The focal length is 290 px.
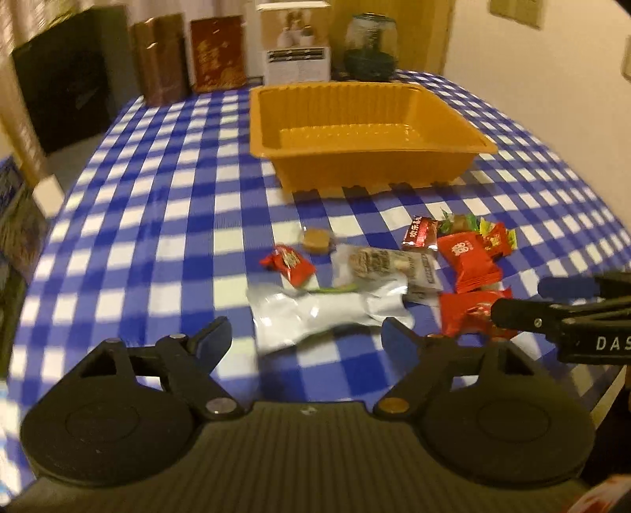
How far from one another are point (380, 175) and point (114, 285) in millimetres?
287

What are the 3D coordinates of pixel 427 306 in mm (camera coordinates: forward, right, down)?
(217, 95, 45)

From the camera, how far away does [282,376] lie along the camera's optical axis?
0.180 meters

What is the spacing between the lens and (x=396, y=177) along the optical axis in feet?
1.024

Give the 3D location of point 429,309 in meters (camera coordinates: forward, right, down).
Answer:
(0.215, 0.095, 0.047)

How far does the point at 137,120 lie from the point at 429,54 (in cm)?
77.1

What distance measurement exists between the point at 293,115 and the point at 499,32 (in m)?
0.580

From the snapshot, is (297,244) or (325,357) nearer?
(325,357)

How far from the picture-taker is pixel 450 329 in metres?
0.188

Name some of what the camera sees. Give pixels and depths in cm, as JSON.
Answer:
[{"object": "silver packet", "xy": [327, 312], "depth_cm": 19.2}, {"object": "orange tray", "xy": [367, 158], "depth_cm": 27.4}]

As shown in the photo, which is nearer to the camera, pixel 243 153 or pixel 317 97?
pixel 243 153

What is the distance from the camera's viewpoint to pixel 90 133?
0.627m

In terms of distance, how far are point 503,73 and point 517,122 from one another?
0.127 metres

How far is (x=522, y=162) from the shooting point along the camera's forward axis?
1.274 ft

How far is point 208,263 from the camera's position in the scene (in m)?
0.242

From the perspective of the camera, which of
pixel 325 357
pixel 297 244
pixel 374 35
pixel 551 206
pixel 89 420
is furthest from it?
pixel 374 35

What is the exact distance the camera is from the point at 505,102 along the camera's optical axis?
1.721ft

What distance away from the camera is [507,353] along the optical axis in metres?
0.074
